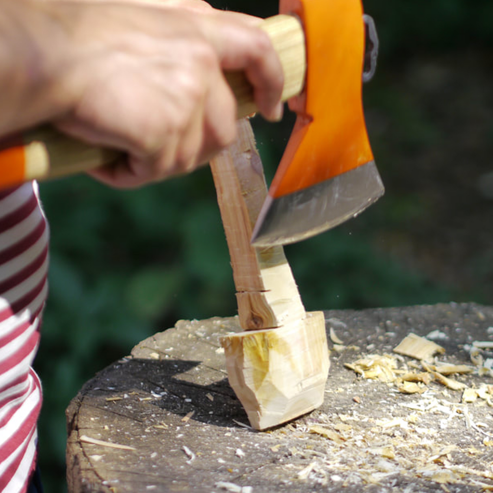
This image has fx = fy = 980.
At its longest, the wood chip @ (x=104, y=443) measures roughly 0.036 m.
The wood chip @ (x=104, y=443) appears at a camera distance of 0.624 m.
